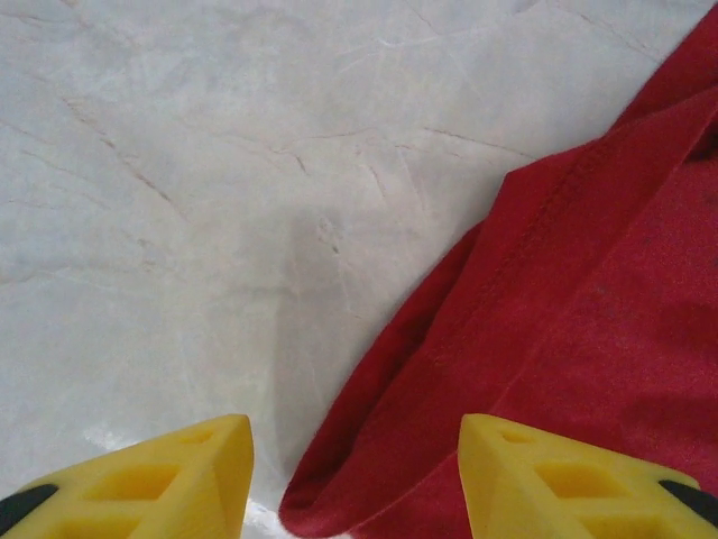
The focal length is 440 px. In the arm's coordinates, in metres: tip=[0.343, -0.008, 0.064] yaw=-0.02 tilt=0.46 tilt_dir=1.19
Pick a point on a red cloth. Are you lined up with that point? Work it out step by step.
Red cloth: at (544, 308)
Going straight down, the gripper lands at: (330, 381)
Gap right in the picture ≈ 0.057 m
Gap up in the picture ≈ 0.023 m
Picture right, in the arm's axes = (cos(yaw), sin(yaw)) = (cos(-0.02), sin(-0.02)) = (1.000, -0.020)
Picture up, in the arm's axes = (-sin(yaw), cos(yaw)) = (0.020, 1.000)
Move = gap right × picture right + gap up × picture up = 0.057 × (1.000, -0.020) + 0.023 × (0.020, 1.000) = (0.057, 0.022) m
Target = tip + move = (0.343, -0.008) + (0.057, 0.022) = (0.400, 0.014) m
Distance to move = √(0.057² + 0.022²) = 0.061 m
Lined up (within 0.02 m)? 0.061 ≥ 0.02, so no
